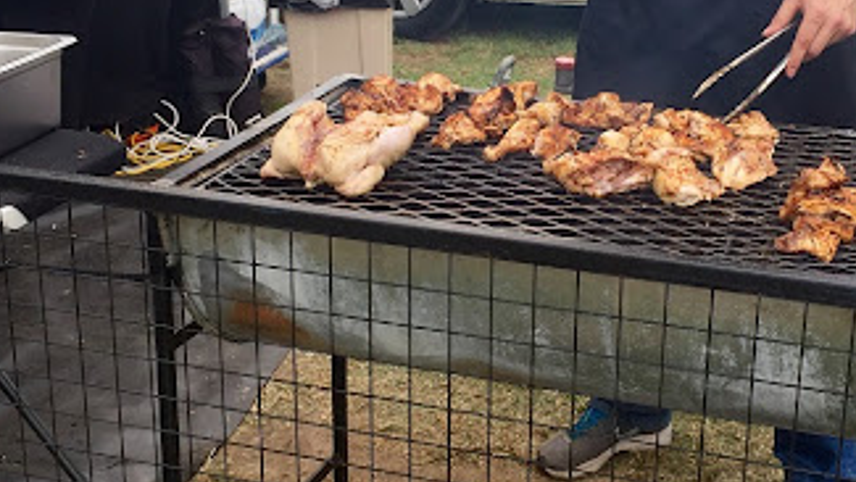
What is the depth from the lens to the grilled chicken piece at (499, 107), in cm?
284.8
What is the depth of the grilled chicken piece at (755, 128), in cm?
265.8
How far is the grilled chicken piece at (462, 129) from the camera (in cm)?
274.8
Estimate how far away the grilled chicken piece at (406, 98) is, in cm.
291.6
